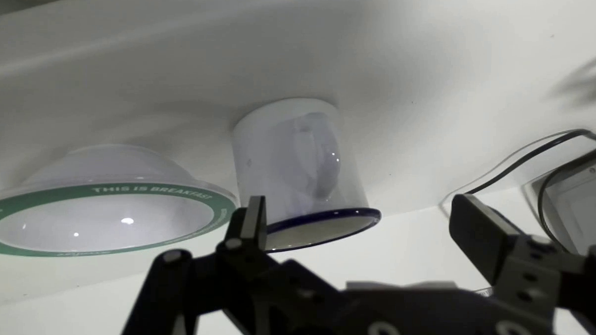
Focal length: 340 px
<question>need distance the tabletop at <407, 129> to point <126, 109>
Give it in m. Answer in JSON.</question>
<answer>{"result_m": 0.221}</answer>
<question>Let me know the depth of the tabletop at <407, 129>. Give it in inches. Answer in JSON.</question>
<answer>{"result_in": 11.7}</answer>
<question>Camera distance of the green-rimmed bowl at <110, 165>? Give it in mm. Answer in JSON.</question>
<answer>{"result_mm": 200}</answer>
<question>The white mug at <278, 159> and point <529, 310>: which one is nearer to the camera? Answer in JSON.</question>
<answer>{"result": "point <529, 310>"}</answer>
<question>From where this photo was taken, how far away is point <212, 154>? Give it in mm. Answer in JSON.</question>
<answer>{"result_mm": 258}</answer>
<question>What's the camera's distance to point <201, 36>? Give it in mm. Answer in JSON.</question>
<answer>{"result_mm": 151}</answer>
